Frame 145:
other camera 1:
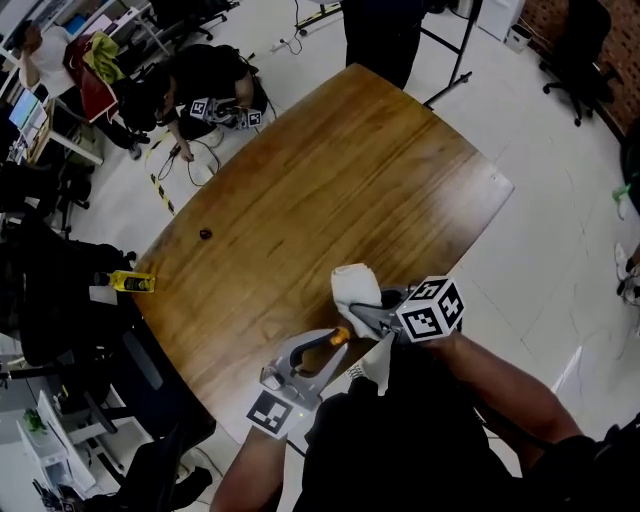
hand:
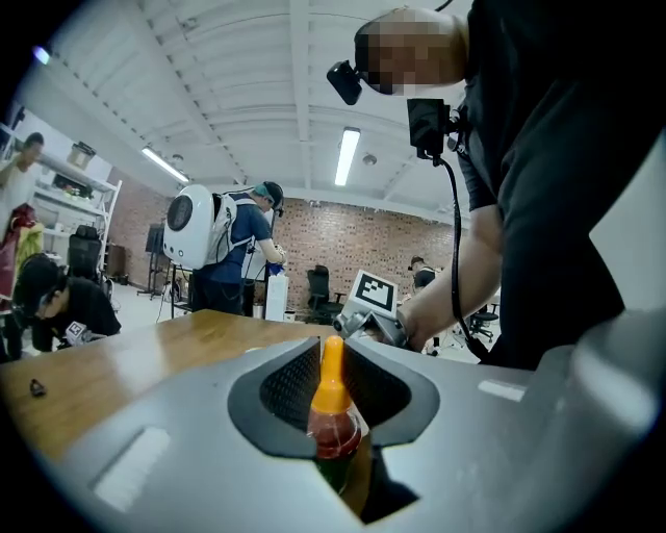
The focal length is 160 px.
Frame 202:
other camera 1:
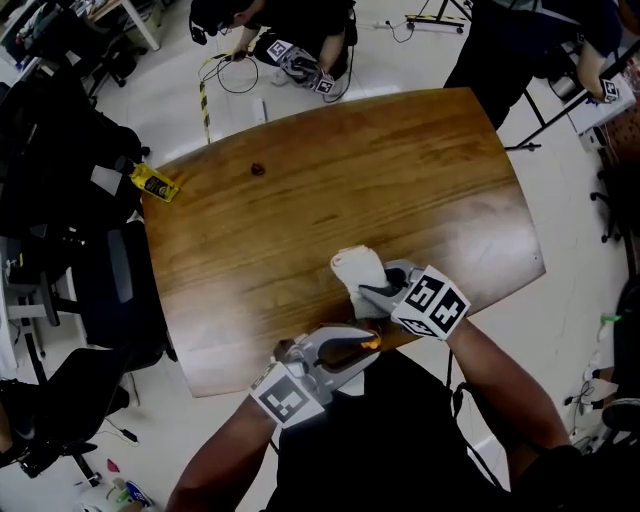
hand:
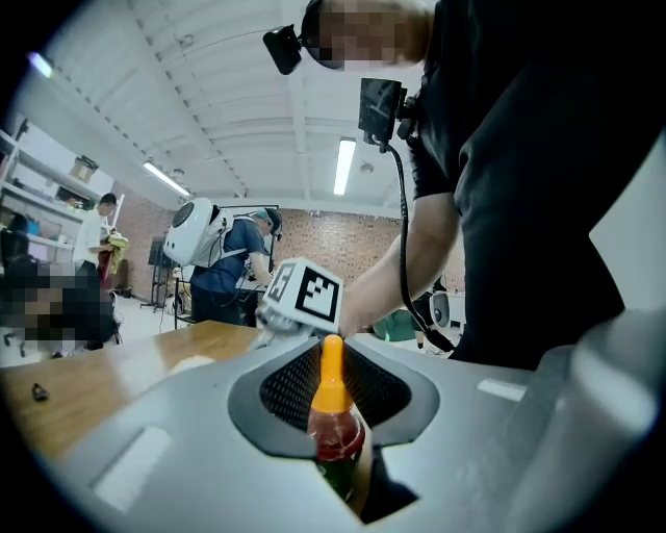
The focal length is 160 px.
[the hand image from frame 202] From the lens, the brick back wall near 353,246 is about 3.36 m away.
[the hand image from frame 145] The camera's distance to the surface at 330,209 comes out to 3.34 m.
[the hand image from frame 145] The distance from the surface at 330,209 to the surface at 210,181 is 3.09 m.
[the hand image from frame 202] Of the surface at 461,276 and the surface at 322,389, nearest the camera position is the surface at 322,389.
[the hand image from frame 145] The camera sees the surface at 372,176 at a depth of 2.95 m.
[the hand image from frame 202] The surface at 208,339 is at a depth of 0.43 m.
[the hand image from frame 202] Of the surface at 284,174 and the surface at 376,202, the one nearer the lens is the surface at 284,174.
